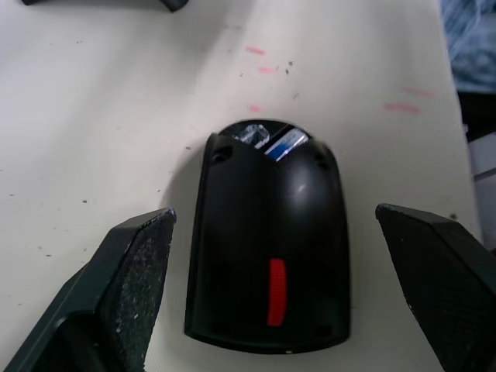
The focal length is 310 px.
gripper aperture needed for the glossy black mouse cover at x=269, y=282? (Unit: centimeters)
6.1 centimeters
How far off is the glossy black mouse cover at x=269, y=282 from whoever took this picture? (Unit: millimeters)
100 millimeters
